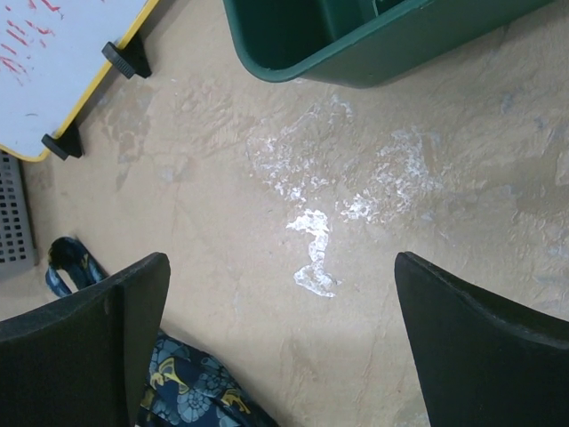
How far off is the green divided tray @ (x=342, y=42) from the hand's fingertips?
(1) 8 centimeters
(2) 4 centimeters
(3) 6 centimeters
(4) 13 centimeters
1
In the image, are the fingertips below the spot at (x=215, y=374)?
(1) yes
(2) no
2
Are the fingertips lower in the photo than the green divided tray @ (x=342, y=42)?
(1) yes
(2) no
1
